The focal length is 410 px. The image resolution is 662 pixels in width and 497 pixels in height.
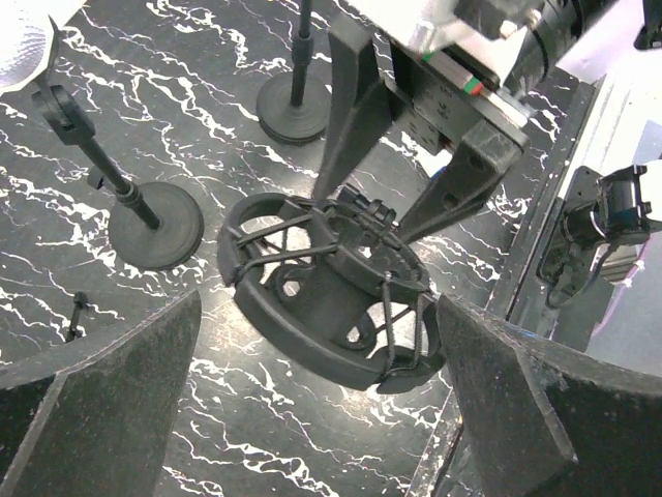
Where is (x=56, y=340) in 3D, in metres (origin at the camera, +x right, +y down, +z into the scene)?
(-0.316, 0.104, 0.474)

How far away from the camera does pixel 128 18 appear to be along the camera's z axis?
57.5 cm

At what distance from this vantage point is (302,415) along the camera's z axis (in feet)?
1.618

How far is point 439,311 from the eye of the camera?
14.8cm

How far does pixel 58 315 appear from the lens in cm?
47.9

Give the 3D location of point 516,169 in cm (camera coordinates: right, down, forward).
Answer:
(29.3, -12.5, 61.1)

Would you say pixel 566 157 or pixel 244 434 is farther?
pixel 566 157

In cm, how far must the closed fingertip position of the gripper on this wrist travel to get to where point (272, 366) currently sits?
37.7

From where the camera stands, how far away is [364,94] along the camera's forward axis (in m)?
0.206

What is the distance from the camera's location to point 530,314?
1.853 ft

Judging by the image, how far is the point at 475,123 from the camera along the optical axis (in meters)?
0.174

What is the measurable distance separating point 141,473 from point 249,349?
1.339 ft

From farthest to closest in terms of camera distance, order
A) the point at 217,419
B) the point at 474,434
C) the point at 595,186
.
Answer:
the point at 595,186 > the point at 217,419 > the point at 474,434

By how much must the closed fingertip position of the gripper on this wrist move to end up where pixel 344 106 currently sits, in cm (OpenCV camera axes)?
(1.3, -9.4, 6.3)

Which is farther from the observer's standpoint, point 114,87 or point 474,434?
point 114,87

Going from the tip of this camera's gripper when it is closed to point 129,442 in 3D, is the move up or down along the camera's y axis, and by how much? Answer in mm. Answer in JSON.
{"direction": "down", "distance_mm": 27}

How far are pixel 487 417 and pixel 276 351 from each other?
42.1cm

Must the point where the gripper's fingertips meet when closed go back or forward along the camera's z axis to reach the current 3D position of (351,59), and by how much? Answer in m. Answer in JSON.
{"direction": "forward", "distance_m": 0.035}

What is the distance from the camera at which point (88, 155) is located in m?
0.289

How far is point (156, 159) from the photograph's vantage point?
1.760ft

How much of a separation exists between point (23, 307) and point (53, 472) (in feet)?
1.680

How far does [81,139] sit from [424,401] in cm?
46.8

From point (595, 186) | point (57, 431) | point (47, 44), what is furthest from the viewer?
point (595, 186)

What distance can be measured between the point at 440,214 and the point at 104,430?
17.2 centimetres

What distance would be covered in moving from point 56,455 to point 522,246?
0.617 meters

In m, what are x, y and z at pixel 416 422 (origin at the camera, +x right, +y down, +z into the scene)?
(0.118, 0.216, 0.510)

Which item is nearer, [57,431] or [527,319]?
[57,431]
